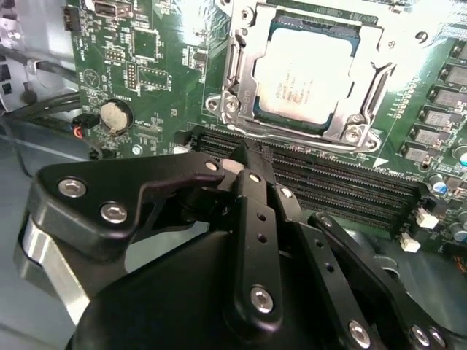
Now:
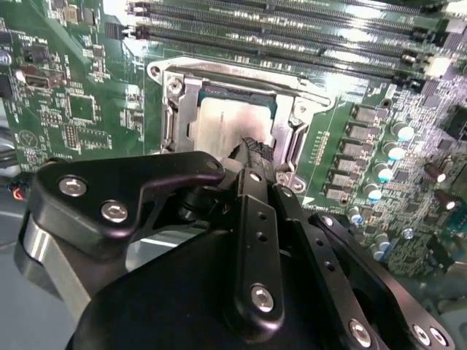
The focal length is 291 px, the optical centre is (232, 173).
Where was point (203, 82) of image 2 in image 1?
[277, 11]
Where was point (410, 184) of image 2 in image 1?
out of view
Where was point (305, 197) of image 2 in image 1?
[377, 159]
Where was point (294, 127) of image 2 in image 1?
[377, 70]
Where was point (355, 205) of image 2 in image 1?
[439, 173]
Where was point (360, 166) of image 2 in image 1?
[453, 123]
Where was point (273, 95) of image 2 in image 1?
[357, 28]
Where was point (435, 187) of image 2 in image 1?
out of view
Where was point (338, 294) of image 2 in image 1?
on the gripper
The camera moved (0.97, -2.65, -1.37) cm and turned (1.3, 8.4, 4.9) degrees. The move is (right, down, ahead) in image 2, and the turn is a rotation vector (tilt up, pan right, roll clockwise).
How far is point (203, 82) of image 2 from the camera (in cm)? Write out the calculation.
Same point in image 1: (277, 11)
Lens distortion: small
Corrected for the turn = (277, 11) rotated by (-1.3, -8.4, -4.9) degrees = (220, 19)
Disparity in y = 19 - 82 = -63 px
Pixels from centre = 19 - 173 = -154 px
Depth = (focal length * move down - pixels from centre * move ahead) / disparity = (291 * (-2.65) - (-154) * (-1.37)) / (-63) = (-771.15 - 210.98) / (-63) = -982.13 / (-63) = 15.6 cm
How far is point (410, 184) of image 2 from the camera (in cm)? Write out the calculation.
Same point in image 1: out of view, so can't triangulate
Depth: about 17.7 cm
